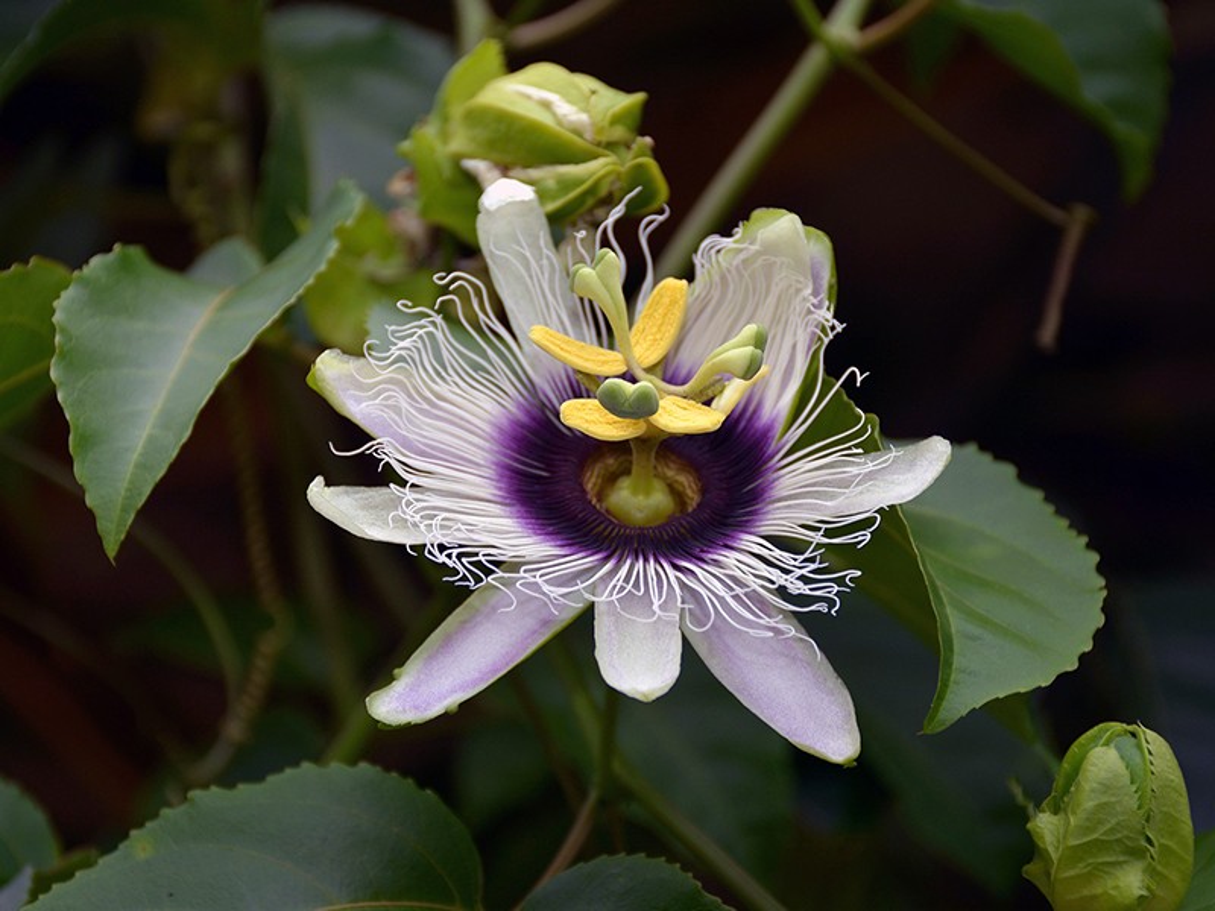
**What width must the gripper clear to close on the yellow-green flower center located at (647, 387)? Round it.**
2 cm

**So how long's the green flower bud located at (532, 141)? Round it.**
3 cm

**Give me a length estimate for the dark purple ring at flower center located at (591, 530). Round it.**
3 cm

